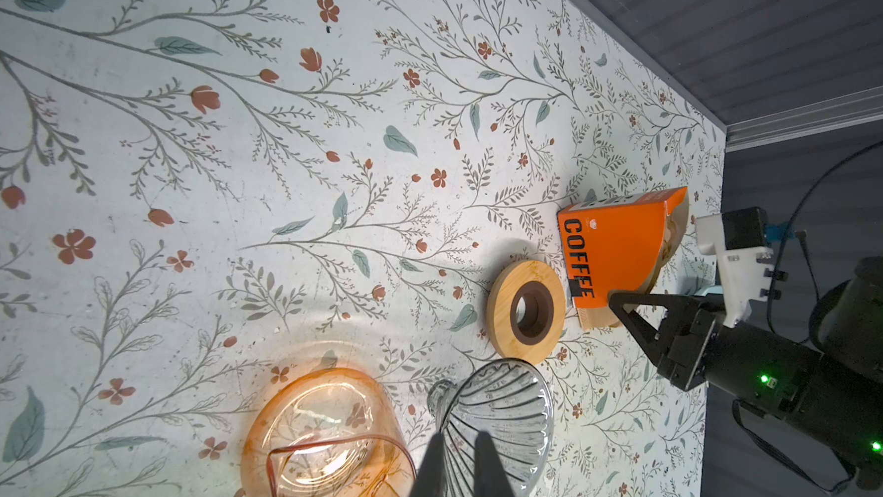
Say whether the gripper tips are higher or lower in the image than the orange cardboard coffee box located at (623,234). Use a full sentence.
In the image, the gripper tips appear lower than the orange cardboard coffee box located at (623,234).
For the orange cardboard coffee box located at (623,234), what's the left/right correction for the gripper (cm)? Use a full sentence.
I need to move sideways to line up with the orange cardboard coffee box located at (623,234), and the move is 16.6 cm to the right.
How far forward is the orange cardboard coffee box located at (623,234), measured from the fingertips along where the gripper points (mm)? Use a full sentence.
Counting only the direction the gripper points, the orange cardboard coffee box located at (623,234) is ahead of the jaw tips by 243 mm.
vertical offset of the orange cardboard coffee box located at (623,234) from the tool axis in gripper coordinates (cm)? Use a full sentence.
The up/down offset of the orange cardboard coffee box located at (623,234) from the tool axis, in the gripper's own frame, is 3.9 cm down.
